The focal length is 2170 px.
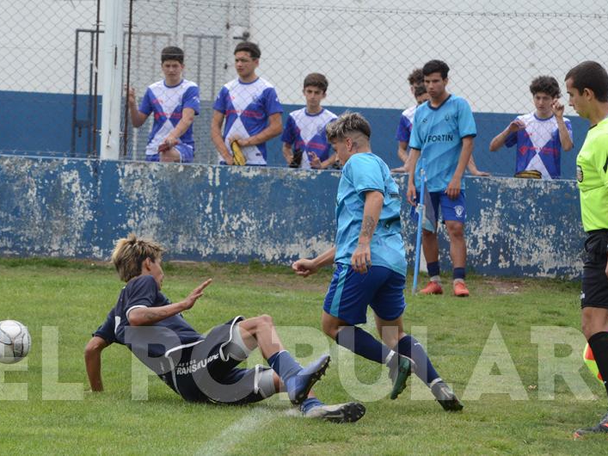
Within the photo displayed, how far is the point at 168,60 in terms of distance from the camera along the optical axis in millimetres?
22616

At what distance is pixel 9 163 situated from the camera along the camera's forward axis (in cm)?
2268

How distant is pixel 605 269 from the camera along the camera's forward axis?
10361mm

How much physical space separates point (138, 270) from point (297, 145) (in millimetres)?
11598

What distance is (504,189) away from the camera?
73.7ft

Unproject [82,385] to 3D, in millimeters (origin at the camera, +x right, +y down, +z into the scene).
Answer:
(-1261, 892, 12320)

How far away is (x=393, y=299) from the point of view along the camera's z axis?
38.7 feet

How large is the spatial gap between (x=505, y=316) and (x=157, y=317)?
22.1ft

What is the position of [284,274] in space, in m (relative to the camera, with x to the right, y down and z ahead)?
(-0.20, 0.48, 22.01)

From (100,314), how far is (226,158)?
618 cm

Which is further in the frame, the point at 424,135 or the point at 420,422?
the point at 424,135

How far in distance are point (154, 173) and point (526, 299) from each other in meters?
4.80

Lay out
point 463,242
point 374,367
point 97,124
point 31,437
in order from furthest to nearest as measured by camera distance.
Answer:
point 97,124 → point 463,242 → point 374,367 → point 31,437

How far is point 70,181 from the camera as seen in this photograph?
74.1 ft

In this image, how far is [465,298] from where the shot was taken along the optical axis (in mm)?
19369

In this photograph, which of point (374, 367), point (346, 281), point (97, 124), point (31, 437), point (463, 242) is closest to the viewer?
point (31, 437)

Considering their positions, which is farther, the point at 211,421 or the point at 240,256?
the point at 240,256

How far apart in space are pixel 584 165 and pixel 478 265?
1184 cm

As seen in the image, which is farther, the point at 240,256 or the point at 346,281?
the point at 240,256

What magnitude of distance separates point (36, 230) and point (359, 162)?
11.6m

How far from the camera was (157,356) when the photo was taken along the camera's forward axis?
11.5m

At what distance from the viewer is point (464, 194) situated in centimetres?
2151

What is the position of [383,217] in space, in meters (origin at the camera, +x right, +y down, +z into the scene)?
(0.43, -0.06, 11.65)
